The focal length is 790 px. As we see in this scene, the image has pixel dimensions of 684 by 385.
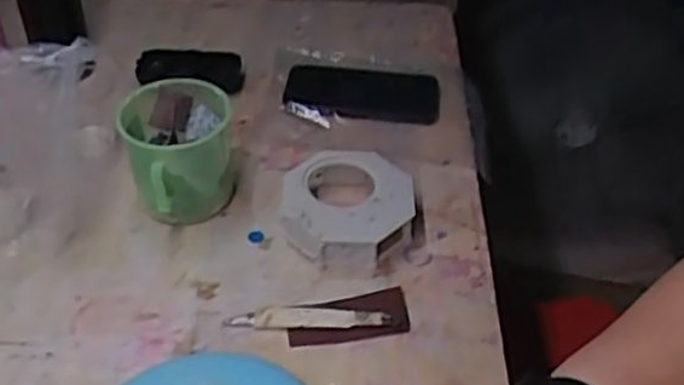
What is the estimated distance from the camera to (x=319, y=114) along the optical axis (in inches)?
34.68

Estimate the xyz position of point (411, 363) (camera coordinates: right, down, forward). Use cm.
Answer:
(5.6, 13.7, 63.8)

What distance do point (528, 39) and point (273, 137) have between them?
1.096 meters

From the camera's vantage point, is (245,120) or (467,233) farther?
(245,120)

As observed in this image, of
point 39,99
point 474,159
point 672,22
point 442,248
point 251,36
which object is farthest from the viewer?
point 672,22

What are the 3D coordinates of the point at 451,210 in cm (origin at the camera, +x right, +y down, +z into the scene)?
(10.7, 1.7, 77.8)

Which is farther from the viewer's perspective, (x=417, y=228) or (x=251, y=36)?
(x=251, y=36)

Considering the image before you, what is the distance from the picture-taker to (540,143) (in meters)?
1.734

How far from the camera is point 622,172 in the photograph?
1.783m

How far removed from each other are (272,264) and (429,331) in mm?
155

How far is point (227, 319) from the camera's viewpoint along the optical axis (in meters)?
0.663

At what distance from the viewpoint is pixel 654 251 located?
6.236 ft

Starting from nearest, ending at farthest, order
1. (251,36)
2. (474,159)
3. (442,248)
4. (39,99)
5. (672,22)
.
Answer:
(39,99)
(442,248)
(474,159)
(251,36)
(672,22)

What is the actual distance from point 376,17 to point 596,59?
858 millimetres

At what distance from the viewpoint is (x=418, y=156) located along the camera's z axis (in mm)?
844

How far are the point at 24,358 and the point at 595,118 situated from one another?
1402mm

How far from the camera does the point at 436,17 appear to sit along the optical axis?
1.088 meters

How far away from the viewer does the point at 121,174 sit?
0.811 m

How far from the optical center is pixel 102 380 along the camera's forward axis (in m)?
0.609

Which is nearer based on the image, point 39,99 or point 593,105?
point 39,99

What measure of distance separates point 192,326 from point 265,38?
47.4cm

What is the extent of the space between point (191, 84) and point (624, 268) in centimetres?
143.1

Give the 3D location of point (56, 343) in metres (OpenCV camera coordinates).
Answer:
(-0.231, 0.122, 0.639)
